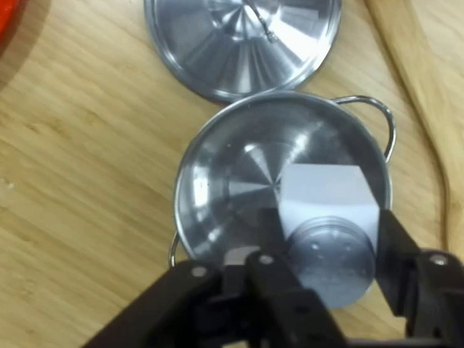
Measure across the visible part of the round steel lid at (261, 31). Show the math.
True size: about 11.7 cm
Opposite edges: (150, 31), (336, 31)
Size in pixels = 336 - 150 = 186 px
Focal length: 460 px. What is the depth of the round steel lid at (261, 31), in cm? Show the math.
Depth = focal length * true size / size in pixels = 460 * 11.7 / 186 = 28.9 cm
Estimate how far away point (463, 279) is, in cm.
11.7
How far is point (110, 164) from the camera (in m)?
0.303
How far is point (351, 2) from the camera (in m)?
0.290
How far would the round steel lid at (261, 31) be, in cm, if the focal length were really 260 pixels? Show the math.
Depth = focal length * true size / size in pixels = 260 * 11.7 / 186 = 16.4 cm
